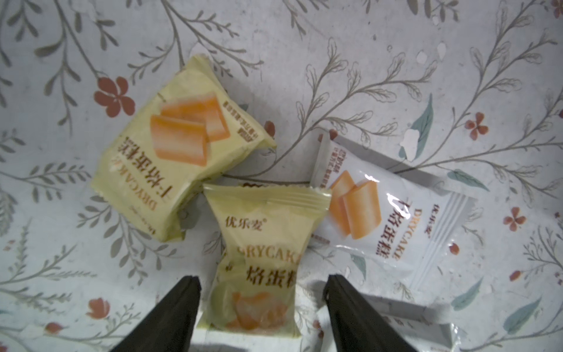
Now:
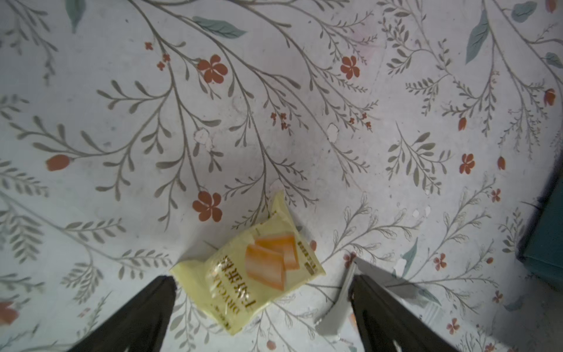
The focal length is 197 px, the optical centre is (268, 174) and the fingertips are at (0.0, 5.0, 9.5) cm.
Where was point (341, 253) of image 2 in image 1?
[314, 134]
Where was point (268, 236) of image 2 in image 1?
[179, 102]
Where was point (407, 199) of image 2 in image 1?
[402, 37]
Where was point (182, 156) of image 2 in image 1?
[63, 35]
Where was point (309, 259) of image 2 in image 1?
[243, 123]
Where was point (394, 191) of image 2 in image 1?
[379, 28]
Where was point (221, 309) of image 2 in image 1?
[137, 208]
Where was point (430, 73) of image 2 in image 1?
out of view
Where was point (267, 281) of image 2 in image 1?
[181, 157]
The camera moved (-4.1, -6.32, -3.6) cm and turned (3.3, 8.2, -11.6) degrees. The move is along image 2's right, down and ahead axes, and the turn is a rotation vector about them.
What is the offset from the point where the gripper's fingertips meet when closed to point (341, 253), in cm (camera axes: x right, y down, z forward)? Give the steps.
Match in image 1: (314, 134)
Lens distortion: small
Without the rotation = (314, 134) rotated by (-3.3, -8.2, 11.6) degrees = (291, 153)
Parallax in y = 153 − 253 = -100 px
Pixels from centre = 153 − 174 = -21 px
Depth = (focal length × move down − pixels from centre × move ahead) ÷ parallax = (197 × (-6.32) − (-21) × (-3.6)) ÷ (-100) = (-1245.04 − 75.6) ÷ (-100) = -1320.64 ÷ (-100) = 13.2 cm
Right of the camera ≈ 5.0 cm
Down from the camera ≈ 5.0 cm
From the fingertips = (right, down, depth) − fingertips = (5.0, 5.0, 13.2) − (0.0, 5.0, 9.5) = (5.0, 0.0, 3.7) cm
Would closing now pinch that exact spot? no
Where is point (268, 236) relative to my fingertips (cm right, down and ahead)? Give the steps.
Match in image 1: (179, 102)
Lens distortion: small
Without the rotation = (179, 102) rotated by (-3.3, -8.2, 11.6) degrees = (162, 90)
Parallax in y = 90 − 236 = -146 px
Pixels from centre = 90 − 174 = -84 px
Depth = (focal length × move down − pixels from centre × move ahead) ÷ parallax = (197 × (-6.32) − (-84) × (-3.6)) ÷ (-146) = (-1245.04 − 302.4) ÷ (-146) = -1547.44 ÷ (-146) = 10.6 cm
Right of the camera ≈ 0.0 cm
Down from the camera ≈ 3.1 cm
From the fingertips = (right, down, depth) − fingertips = (0.0, 3.1, 10.6) − (0.0, 5.0, 9.5) = (0.0, -1.9, 1.1) cm
Would closing now pinch that exact spot? no
